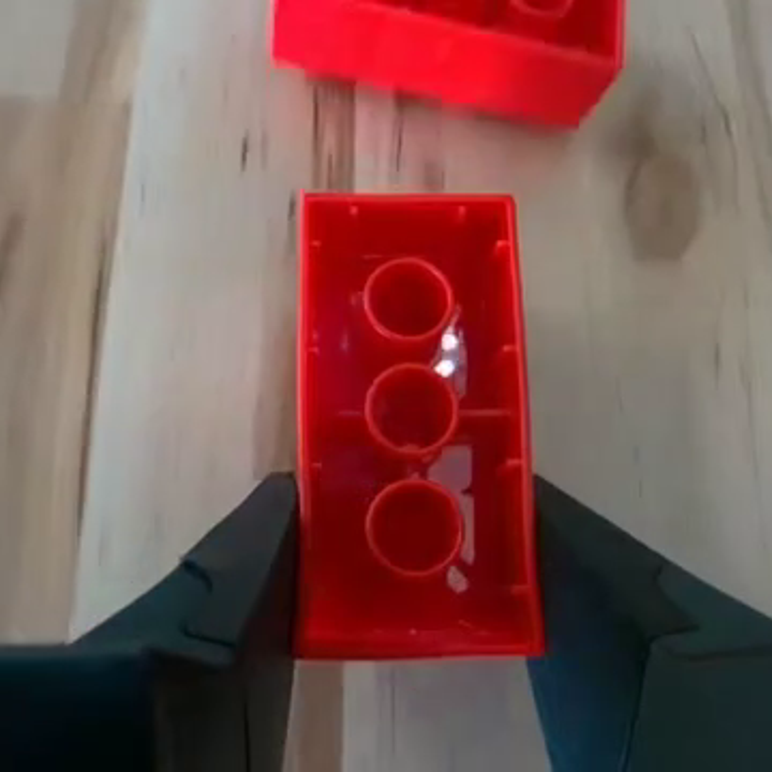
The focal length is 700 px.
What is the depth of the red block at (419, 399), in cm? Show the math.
True span: about 6.1 cm
Endpoints: (419, 196), (419, 657)
Apparent span = 657 - 196 = 461 px
Depth = focal length * true span / apparent span = 700 * 6.1 / 461 = 9.3 cm
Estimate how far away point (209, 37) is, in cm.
14.2
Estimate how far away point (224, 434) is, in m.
0.120
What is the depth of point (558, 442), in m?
0.128
